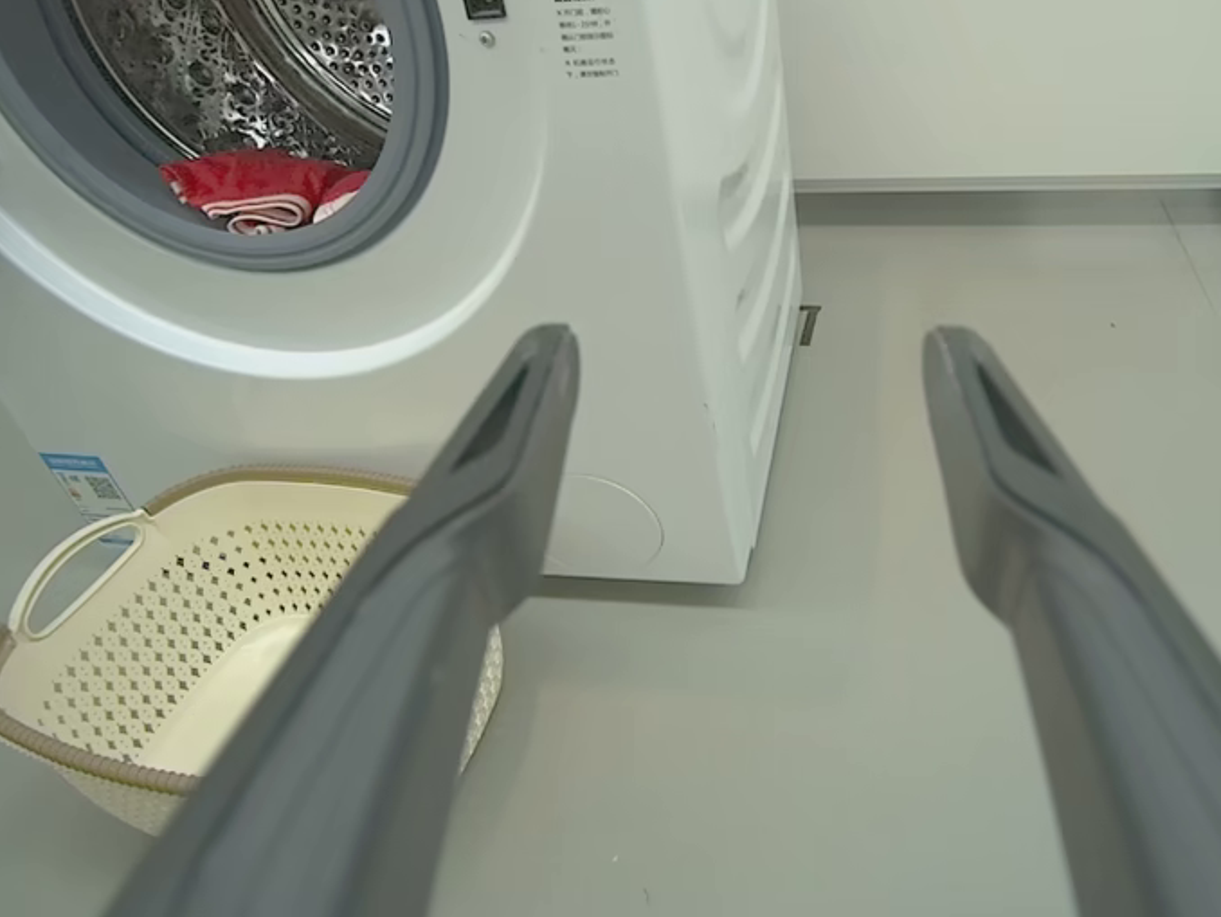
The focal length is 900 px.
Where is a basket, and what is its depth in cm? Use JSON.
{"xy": [112, 692], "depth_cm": 61.0}
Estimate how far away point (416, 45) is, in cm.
50.5
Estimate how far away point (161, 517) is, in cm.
65.5
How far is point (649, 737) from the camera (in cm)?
61.7
